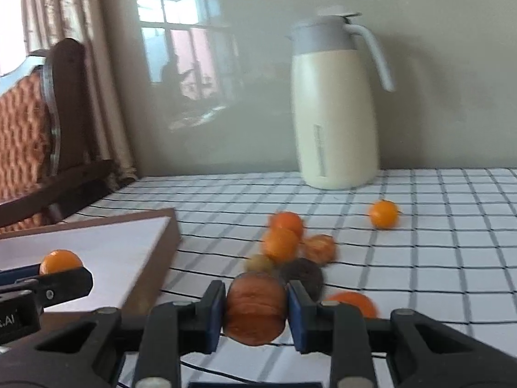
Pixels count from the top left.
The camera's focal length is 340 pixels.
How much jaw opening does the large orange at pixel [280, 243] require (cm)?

3.6 cm

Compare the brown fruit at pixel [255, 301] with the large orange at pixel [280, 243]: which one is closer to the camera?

the brown fruit

